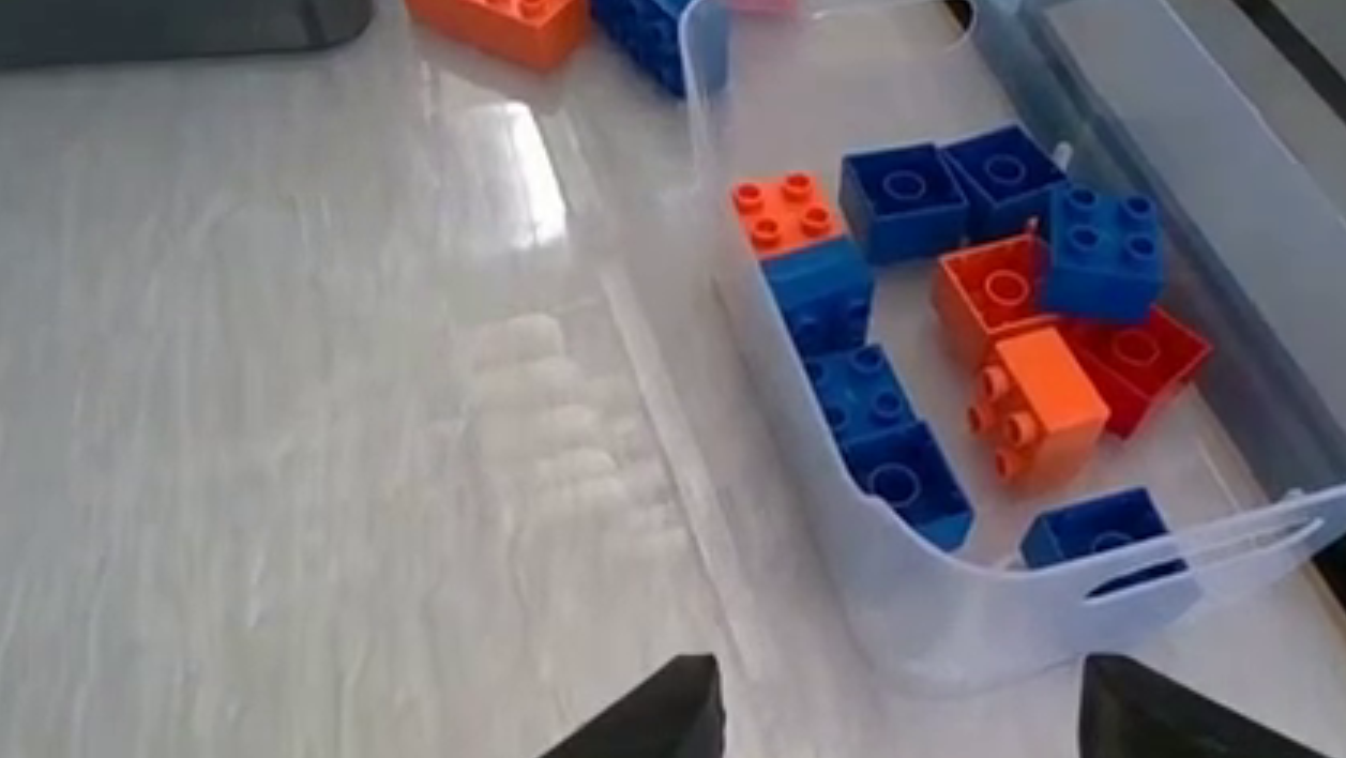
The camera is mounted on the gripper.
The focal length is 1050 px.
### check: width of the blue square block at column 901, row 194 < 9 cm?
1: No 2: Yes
2

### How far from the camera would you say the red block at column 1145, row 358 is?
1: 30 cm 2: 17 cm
1

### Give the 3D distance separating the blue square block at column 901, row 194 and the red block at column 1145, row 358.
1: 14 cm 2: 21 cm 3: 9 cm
3

